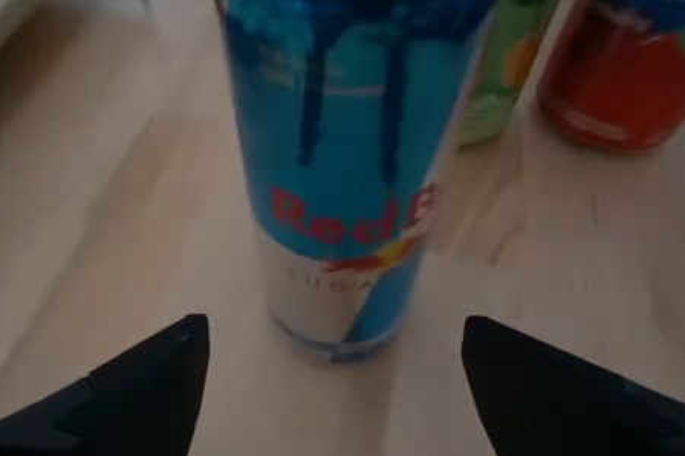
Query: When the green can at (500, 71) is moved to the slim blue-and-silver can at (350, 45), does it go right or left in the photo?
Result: left
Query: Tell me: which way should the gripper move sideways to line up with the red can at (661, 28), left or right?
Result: right
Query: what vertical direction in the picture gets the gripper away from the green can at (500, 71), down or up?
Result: down
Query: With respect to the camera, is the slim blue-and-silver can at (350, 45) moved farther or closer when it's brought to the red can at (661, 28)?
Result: farther
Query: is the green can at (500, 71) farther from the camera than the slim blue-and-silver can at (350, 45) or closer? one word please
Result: farther
